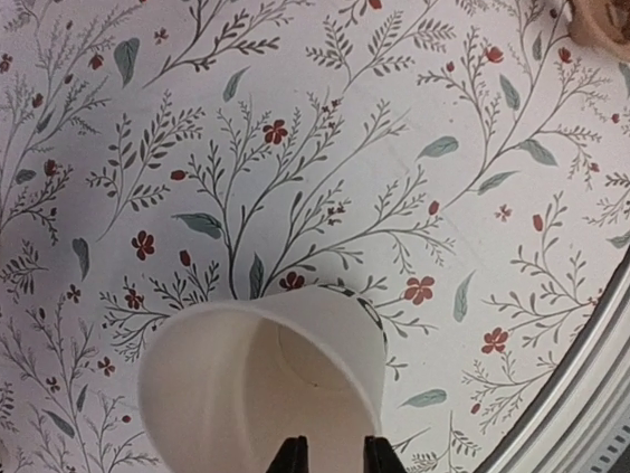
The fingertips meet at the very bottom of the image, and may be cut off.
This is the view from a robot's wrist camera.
Q1. How far is the white cup at (240, 377) from my fingertips (meters)? Round it.
A1. 0.10m

